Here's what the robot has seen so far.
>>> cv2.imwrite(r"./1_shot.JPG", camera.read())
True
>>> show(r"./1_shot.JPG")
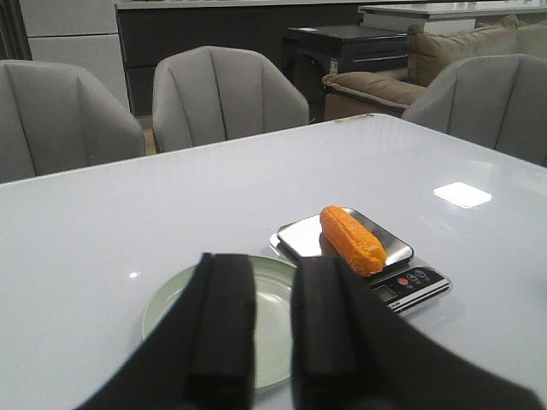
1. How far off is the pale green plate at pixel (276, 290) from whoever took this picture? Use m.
0.507 metres.
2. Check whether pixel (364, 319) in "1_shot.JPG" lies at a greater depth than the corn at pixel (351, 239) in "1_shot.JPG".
No.
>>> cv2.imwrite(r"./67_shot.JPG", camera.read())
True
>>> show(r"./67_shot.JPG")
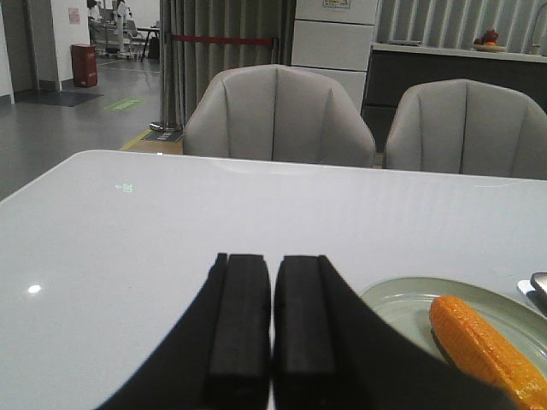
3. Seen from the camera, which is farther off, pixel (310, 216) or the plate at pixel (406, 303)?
Pixel (310, 216).
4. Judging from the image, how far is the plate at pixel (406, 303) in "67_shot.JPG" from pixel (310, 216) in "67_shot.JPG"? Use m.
0.239 metres.
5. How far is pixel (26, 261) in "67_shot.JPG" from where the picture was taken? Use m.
0.476 metres.
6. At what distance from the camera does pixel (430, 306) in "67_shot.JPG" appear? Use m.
0.426 metres.
